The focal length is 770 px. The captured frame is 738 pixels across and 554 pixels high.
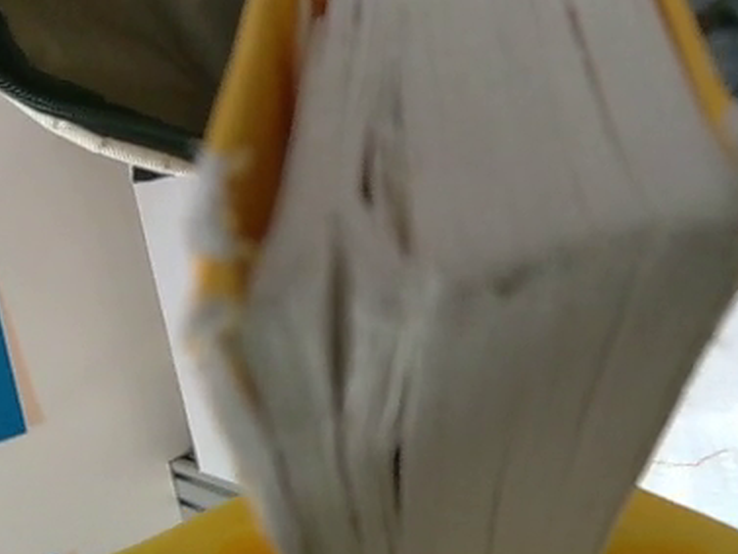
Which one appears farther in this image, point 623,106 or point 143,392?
point 143,392

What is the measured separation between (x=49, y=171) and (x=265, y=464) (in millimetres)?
837

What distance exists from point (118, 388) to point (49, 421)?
7.0 centimetres

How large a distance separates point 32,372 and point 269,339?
2.704ft

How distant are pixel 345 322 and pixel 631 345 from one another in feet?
0.057

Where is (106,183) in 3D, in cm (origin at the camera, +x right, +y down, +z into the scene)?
(-27.7, -10.1, 84.3)

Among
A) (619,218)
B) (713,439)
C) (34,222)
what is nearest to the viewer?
(619,218)

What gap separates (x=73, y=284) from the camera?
0.822 m

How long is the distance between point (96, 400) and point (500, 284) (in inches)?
33.34

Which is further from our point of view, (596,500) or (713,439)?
(713,439)

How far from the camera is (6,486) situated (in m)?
0.784

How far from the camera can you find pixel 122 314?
2.777 feet

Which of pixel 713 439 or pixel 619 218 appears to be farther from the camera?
pixel 713 439

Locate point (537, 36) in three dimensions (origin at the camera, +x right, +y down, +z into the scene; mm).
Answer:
(12, -16, 51)

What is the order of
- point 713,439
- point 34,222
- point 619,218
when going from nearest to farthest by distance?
point 619,218, point 713,439, point 34,222

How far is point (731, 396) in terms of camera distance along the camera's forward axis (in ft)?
0.940

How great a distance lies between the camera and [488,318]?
4.5cm

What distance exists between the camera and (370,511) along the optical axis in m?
0.050

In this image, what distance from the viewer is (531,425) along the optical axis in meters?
0.048

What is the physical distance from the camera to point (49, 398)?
0.807m

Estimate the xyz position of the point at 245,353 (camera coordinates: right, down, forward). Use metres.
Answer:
(-0.007, 0.004, 0.046)

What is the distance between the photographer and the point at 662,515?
7.4 cm
